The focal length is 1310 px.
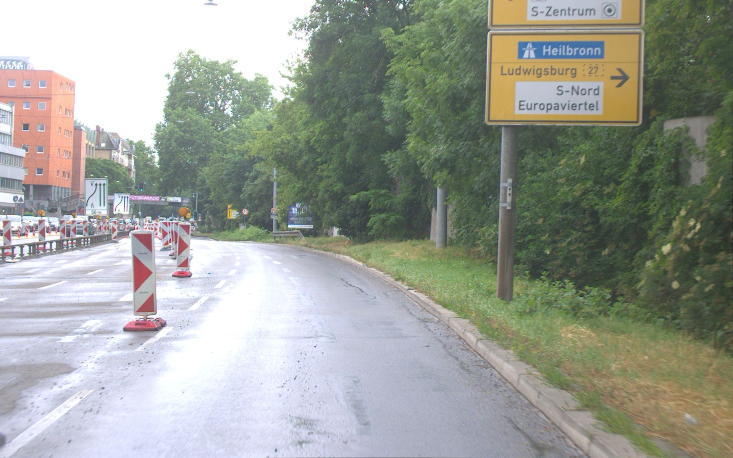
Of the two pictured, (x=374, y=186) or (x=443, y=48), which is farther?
(x=374, y=186)

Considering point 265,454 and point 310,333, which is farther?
point 310,333

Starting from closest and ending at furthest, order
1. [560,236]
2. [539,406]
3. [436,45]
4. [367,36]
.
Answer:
[539,406], [560,236], [436,45], [367,36]

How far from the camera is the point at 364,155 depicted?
52994mm

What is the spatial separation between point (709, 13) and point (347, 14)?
87.1 feet

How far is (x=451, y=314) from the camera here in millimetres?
18310

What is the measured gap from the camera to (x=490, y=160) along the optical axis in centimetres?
3213

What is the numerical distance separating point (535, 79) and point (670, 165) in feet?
16.3

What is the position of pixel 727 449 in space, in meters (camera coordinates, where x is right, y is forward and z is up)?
(2.14, 7.71, -1.32)

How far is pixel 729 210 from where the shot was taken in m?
16.0

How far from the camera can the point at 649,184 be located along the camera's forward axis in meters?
23.8

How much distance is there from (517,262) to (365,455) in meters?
18.7

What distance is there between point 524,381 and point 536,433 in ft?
7.32

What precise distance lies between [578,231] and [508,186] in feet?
21.5

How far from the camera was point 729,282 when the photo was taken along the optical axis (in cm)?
1571

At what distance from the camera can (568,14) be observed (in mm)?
19356

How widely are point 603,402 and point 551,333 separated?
5.39 m

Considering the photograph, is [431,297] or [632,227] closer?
[431,297]

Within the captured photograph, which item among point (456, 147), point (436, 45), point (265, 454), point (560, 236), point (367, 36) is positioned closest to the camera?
point (265, 454)

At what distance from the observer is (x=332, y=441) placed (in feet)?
28.3

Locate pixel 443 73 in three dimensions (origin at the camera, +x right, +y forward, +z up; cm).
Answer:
(224, 3672, 421)

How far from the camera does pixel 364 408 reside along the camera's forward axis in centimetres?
1013

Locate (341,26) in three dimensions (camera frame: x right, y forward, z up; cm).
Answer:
(-90, 5090, 764)
